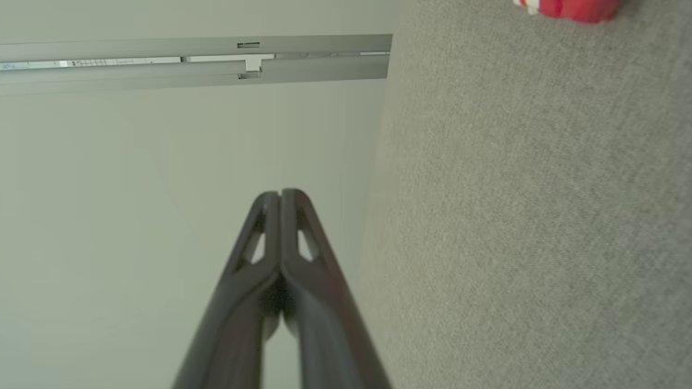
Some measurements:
**What's the depth of the spot at (340, 39) in this frame?**
approximately 69.4 cm

**how far is it the spot at (340, 39) to the spot at (150, 338)**
approximately 76.2 cm

**Which is nearer in depth, the spot at (199, 128) or the spot at (483, 283)?**
the spot at (483, 283)

**Please report the distance between the lens and the spot at (44, 3).**
approximately 55.8 cm

